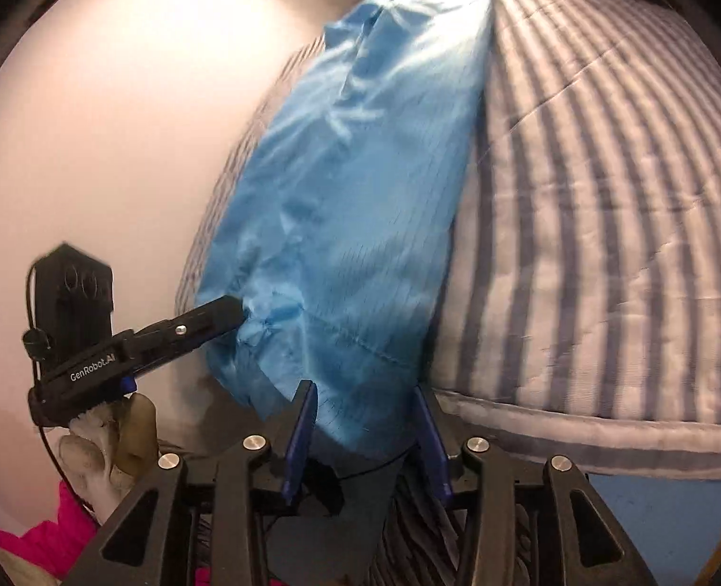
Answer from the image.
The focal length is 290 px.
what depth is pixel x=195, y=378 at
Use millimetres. 399
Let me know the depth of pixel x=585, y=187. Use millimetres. 88
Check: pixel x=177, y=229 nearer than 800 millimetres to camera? yes
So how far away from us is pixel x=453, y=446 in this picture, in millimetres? 75
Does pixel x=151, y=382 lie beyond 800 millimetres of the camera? no
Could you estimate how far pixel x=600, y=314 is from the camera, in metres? 0.077
